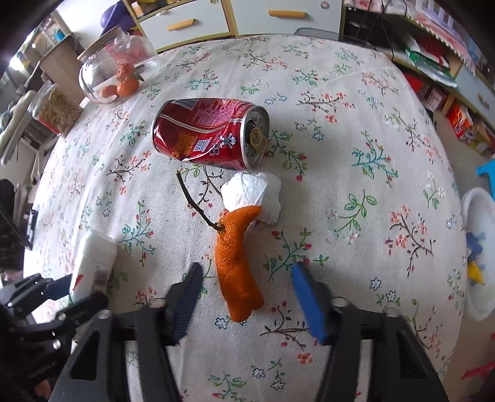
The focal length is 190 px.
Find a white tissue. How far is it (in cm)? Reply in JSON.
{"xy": [244, 190], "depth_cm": 12.1}
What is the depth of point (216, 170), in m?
0.149
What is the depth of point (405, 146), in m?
0.130
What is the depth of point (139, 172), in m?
0.164
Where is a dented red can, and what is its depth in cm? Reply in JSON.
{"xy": [224, 133], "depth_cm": 11.1}
